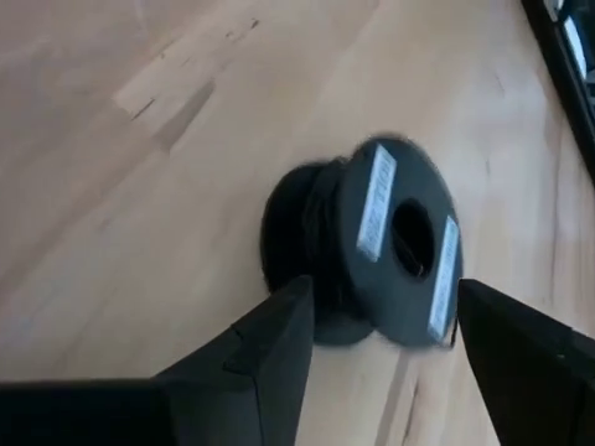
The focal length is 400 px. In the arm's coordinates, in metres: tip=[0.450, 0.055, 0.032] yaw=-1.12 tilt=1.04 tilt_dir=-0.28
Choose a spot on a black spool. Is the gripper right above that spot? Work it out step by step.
Black spool: at (379, 242)
Spot straight below the gripper: (385, 293)
Offset right in the image ≈ -0.004 m
Offset up in the image ≈ 0.013 m
Image right, in the arm's axes = (cos(yaw), sin(yaw)) = (cos(-1.12), sin(-1.12)) = (0.436, -0.900)
Image up, in the arm's axes = (-sin(yaw), cos(yaw)) = (0.900, 0.436)
Move = offset right × image right + offset up × image up = -0.004 × (0.436, -0.900) + 0.013 × (0.900, 0.436) = (0.010, 0.009) m
New position = tip + move = (0.450, 0.055) + (0.010, 0.009) = (0.460, 0.064) m
Distance to move = √(0.010² + 0.009²) = 0.013 m
Lined up (within 0.02 m)? 0.013 < 0.02, so yes
